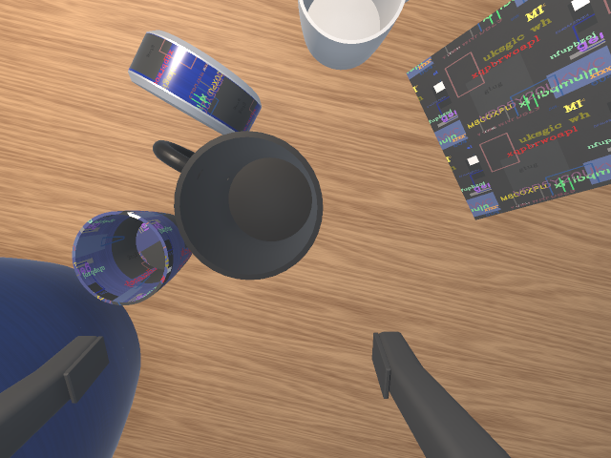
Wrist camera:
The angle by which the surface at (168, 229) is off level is 86 degrees.
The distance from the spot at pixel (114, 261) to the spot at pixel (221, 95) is 15.5 cm.
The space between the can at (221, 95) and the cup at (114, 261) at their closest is 7.4 cm.
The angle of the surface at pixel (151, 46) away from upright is 58 degrees.
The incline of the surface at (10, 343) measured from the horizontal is 85 degrees.
